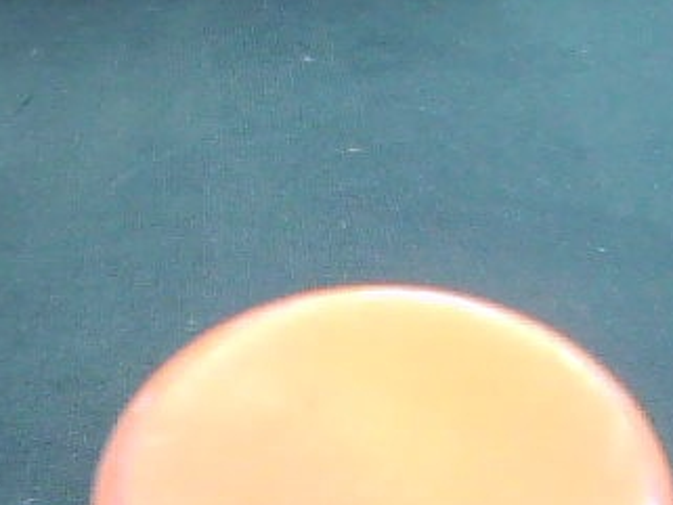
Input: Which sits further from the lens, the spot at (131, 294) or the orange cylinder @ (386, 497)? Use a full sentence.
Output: Of the orange cylinder @ (386, 497) and the spot at (131, 294), the one with the larger depth is the spot at (131, 294).
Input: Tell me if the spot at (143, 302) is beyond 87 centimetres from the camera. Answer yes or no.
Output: No
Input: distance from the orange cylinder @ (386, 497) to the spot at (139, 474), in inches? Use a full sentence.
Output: A straight line from the orange cylinder @ (386, 497) to the spot at (139, 474) would be 0.8 inches long.
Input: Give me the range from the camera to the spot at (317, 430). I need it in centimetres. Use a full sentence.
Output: The spot at (317, 430) has a depth from the camera of 8.9 centimetres.
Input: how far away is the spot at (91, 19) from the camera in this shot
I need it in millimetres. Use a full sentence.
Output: Relative to the camera, the spot at (91, 19) sits at a depth of 797 millimetres.
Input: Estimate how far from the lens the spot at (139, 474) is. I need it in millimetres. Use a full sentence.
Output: In camera coordinates, the spot at (139, 474) has a depth of 85 millimetres.
